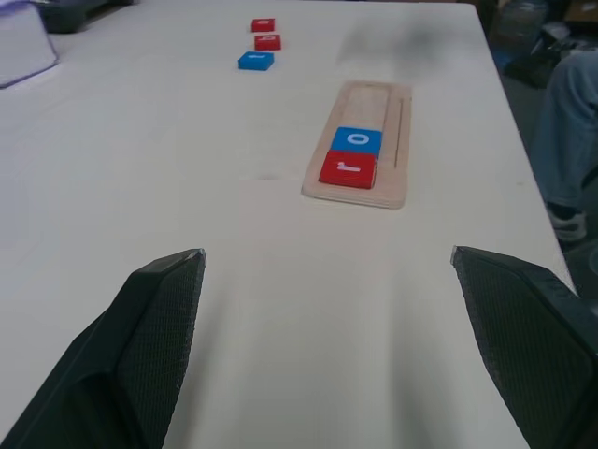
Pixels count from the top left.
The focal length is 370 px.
Find which of point [305, 406] and point [537, 345] lies farther from the camera.
Answer:
point [305, 406]
What distance separates point [284, 369] from the camera? (Unit: cm) Just the number.
Answer:
14.4
Estimate depth: point [410, 165]. (Unit: cm) Just the number.
Answer:
25.6
Quick sanity check: point [376, 413] more than 29 cm out from the camera? Reply YES or NO.
Answer:
NO
Can you see whether point [528, 377] or point [576, 70] is farther from the camera?
Answer:
point [576, 70]
